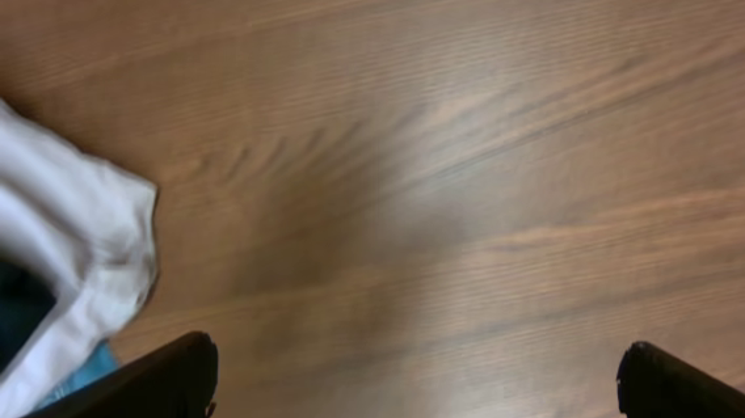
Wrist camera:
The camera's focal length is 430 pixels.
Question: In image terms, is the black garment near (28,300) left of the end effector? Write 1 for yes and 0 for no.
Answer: 1

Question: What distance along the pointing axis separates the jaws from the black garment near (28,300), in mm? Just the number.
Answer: 129

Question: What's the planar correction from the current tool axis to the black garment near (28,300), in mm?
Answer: 233 left / 89 down

